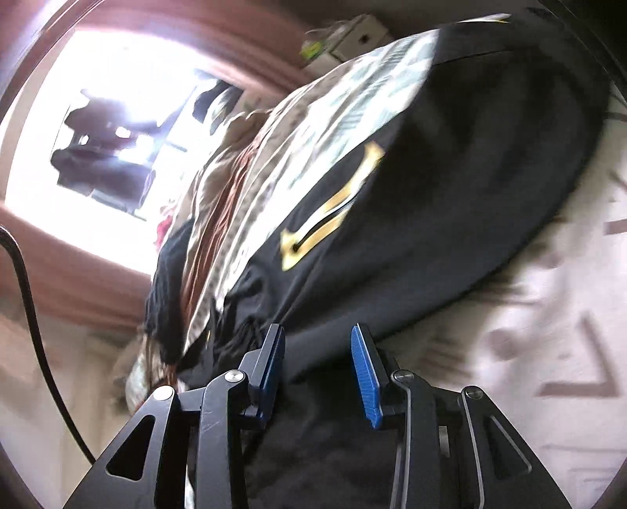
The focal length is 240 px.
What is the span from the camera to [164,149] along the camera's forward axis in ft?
5.532

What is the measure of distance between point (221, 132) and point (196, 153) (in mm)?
994

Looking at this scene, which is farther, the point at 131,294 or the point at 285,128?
the point at 131,294

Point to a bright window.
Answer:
[118,118]

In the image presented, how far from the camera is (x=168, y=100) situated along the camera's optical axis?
147.4cm

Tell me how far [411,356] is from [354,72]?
19.18 inches

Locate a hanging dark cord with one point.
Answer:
(24, 294)

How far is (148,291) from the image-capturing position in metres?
1.250

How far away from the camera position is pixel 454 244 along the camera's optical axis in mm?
116

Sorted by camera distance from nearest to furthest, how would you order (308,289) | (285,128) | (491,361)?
(491,361) → (308,289) → (285,128)

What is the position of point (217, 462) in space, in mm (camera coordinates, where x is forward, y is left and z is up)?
(40, 23, -45)

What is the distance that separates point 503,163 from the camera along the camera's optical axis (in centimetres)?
9.7

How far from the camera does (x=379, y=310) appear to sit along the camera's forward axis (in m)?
0.141

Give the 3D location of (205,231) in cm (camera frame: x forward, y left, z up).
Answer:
(70.0, 35.1, 12.0)

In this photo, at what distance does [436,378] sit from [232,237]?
51.3 centimetres

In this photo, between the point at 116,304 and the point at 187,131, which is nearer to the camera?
the point at 116,304

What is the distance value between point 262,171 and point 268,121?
278 mm

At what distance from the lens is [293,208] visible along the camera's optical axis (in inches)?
12.50

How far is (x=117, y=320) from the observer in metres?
1.210
